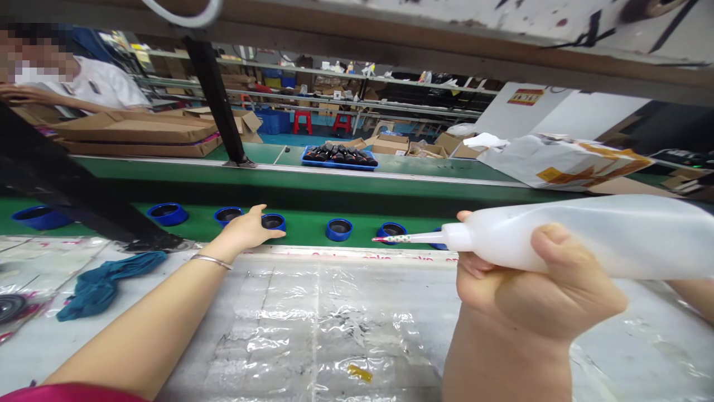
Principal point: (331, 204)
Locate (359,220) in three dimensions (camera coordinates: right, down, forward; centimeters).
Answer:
(9.4, 7.2, 58.1)

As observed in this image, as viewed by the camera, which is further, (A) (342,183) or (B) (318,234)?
(A) (342,183)

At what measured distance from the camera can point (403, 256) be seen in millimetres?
387

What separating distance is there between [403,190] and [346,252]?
0.43m

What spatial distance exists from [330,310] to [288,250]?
0.16m

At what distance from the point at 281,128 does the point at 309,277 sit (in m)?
3.82

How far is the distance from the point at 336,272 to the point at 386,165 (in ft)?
2.25

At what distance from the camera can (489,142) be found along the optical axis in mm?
1005

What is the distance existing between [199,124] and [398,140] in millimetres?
2167

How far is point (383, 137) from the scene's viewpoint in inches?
89.01

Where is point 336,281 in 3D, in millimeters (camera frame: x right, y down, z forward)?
(10, 185, 316)

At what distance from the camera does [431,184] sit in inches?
26.31

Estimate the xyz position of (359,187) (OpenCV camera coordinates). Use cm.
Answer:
(10.8, -7.8, 65.8)

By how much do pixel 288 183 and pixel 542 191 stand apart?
1.13 meters

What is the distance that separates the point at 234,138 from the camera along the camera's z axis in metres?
0.56

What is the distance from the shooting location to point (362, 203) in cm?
67.3

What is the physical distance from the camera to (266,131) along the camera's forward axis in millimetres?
3175

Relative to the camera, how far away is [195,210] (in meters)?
0.45

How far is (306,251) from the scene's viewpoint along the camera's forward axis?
37.1cm

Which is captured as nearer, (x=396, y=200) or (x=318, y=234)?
(x=318, y=234)
